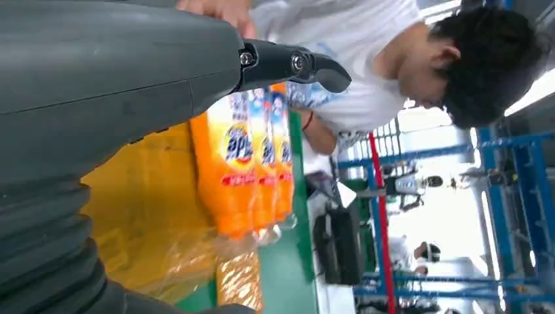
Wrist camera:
In camera coordinates, the point at (95,201) has a depth of 25 cm.
Relative to the camera, the point at (235,244) sits at a depth of 44 cm.
In this image, the depth of the point at (235,254) is roughly 43 cm.
